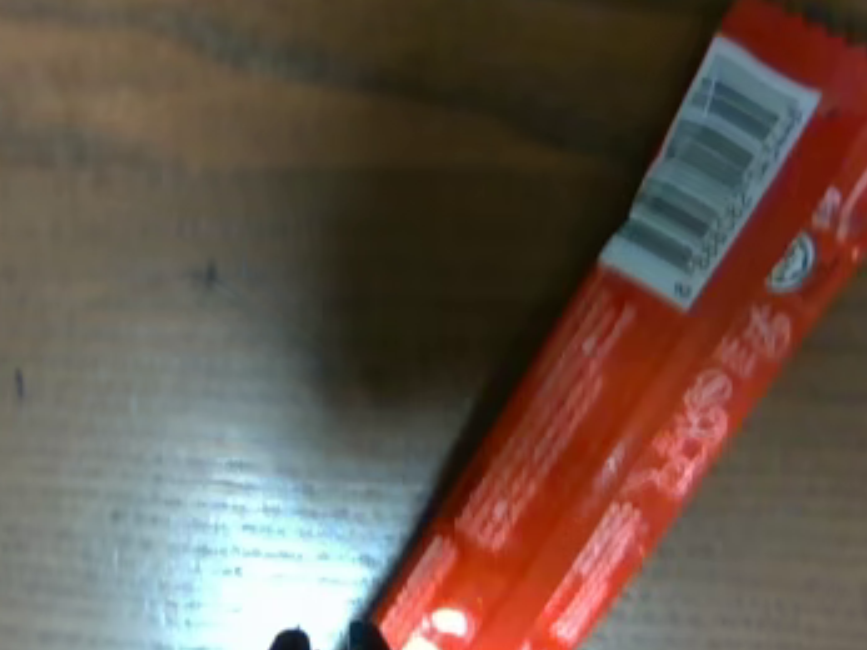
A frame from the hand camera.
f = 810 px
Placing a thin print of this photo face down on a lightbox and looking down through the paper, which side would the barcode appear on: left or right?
Left
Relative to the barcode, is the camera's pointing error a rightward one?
No
